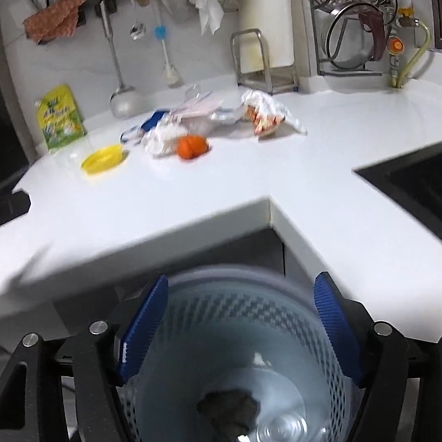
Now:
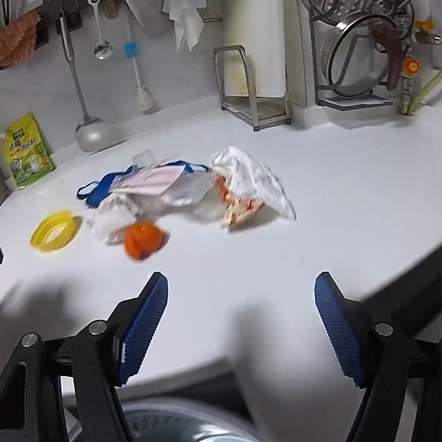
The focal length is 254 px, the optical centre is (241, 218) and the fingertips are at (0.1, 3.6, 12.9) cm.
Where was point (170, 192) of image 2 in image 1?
[216, 112]
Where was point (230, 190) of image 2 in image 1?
[259, 112]
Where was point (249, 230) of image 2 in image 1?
[274, 140]
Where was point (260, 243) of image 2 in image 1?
[284, 149]
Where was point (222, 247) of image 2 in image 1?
[255, 152]
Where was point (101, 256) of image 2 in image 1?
[154, 165]
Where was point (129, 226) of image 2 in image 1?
[182, 137]
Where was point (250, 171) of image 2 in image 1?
[272, 104]
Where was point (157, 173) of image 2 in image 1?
[203, 102]
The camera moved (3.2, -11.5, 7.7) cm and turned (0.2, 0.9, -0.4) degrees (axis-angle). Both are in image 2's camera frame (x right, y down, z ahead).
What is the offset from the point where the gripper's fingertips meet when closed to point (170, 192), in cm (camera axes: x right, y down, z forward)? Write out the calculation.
Match in image 1: (216, 112)
Lens distortion: too large to triangulate
Depth by eye ≈ 24.7 cm
Right of the camera ≈ -7.1 cm
Down from the camera ≈ -2.5 cm
Offset = (right, down, depth) - fingertips = (-7.1, -2.5, 24.7) - (0.1, 3.6, 12.9) = (-7.2, -6.1, 11.8) cm
If I closed now, would that point be between the fingertips? no
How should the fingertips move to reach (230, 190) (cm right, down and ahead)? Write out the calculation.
Match in image 1: (259, 112)
Lens distortion: too large to triangulate
Depth by eye ≈ 25.2 cm
Right of the camera = (x - centre x) * depth / focal length = (230 - 241) * 25.2 / 254 = -1.1 cm
Down from the camera = (y - centre y) * depth / focal length = (190 - 218) * 25.2 / 254 = -2.8 cm
Offset = (right, down, depth) - fingertips = (-1.1, -2.8, 25.2) - (0.1, 3.6, 12.9) = (-1.2, -6.4, 12.3) cm
If I closed now, would that point be between the fingertips? no
